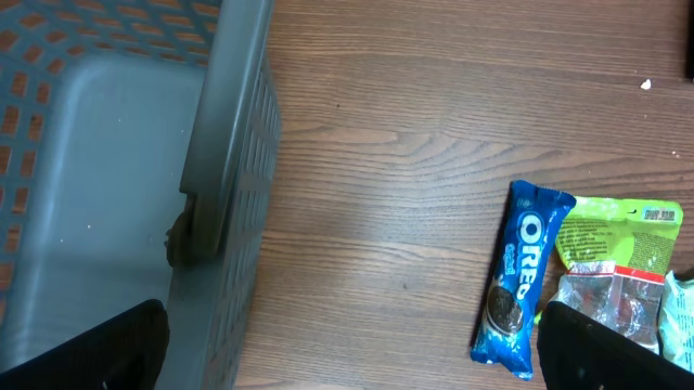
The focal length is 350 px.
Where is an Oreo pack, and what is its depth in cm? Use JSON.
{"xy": [540, 205], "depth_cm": 36.4}
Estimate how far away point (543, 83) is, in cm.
40.0
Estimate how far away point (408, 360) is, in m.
0.387
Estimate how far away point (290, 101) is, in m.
0.390
